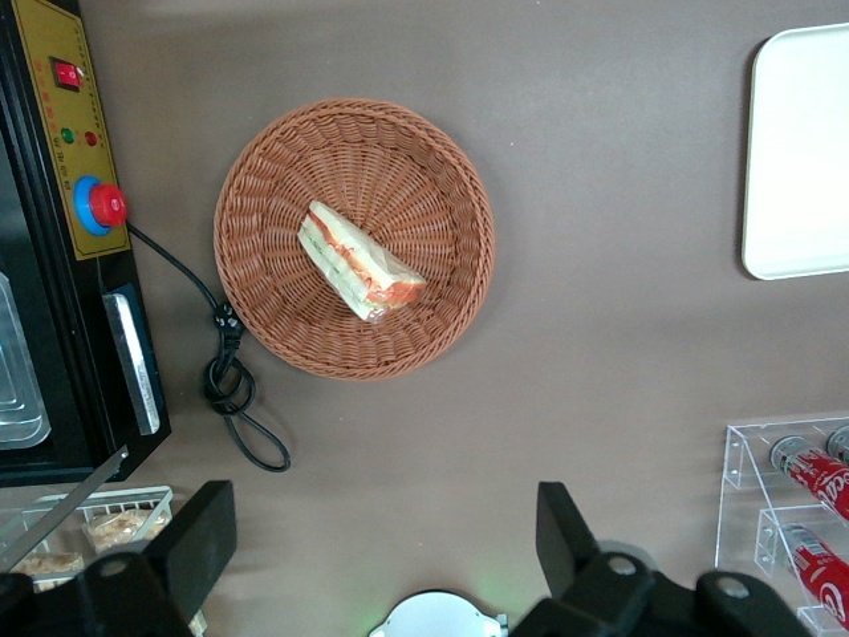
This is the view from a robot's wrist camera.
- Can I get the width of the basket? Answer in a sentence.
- Side to side, the width of the basket is about 29.2 cm.
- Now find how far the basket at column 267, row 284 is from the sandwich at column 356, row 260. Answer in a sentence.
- The distance of the sandwich from the basket is about 14.4 cm.
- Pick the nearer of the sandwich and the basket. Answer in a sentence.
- Measured from the camera, the closer of the sandwich and the basket is the sandwich.
